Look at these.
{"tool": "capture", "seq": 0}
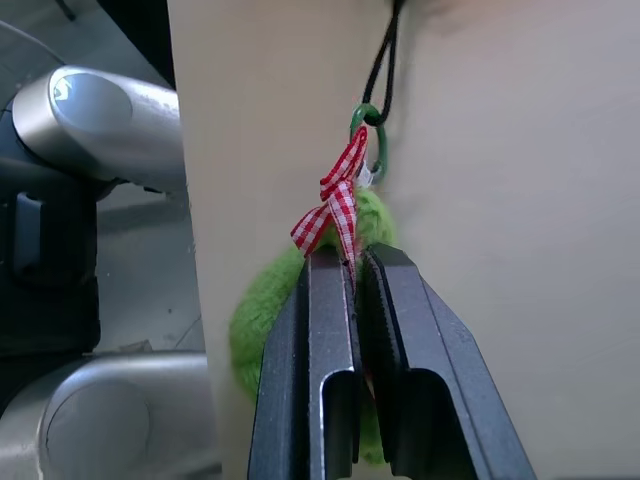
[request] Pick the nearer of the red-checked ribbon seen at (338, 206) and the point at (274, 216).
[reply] the red-checked ribbon seen at (338, 206)
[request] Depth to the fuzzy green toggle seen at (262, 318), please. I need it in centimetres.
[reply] 10.1 cm
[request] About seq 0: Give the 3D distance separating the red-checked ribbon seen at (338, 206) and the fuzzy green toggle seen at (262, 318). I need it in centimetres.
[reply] 3.4 cm
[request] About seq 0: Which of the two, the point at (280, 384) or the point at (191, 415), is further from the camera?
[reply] the point at (191, 415)
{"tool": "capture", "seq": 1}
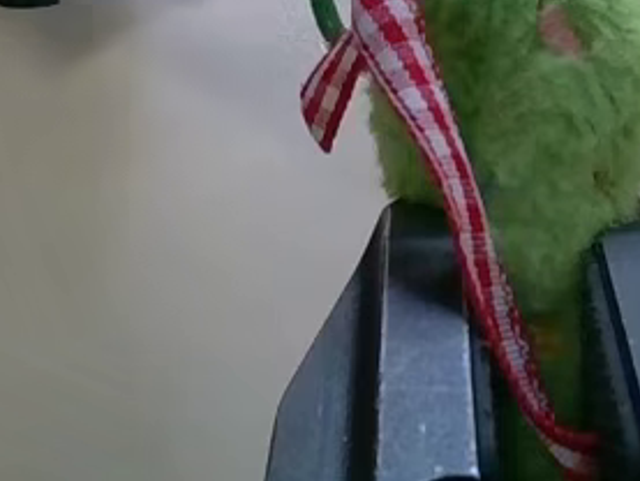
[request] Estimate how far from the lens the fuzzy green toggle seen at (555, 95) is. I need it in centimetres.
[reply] 7.4 cm
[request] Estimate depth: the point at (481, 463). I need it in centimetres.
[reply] 6.1 cm
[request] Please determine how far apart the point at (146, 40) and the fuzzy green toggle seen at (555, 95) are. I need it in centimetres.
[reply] 10.4 cm
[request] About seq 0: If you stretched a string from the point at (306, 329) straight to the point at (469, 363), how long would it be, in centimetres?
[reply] 2.7 cm
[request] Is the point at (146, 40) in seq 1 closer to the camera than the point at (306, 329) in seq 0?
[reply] no
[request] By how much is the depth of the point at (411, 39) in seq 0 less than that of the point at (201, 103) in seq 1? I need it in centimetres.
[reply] 2.5 cm
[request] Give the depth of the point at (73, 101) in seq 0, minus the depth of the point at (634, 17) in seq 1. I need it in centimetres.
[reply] 22.4 cm
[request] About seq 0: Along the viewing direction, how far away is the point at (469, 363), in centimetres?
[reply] 6.3 cm
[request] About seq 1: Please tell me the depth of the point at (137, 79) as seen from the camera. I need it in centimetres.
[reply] 15.9 cm
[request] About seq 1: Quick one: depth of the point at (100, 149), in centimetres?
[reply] 15.4 cm
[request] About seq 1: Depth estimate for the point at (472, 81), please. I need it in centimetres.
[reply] 7.8 cm
